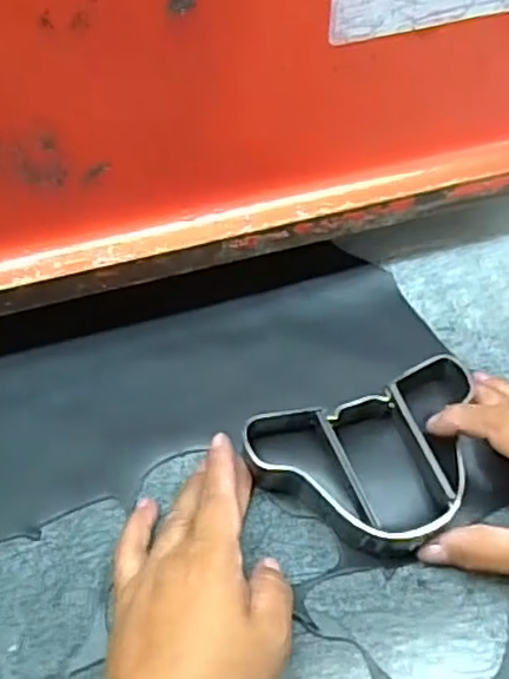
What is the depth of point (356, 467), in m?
0.391
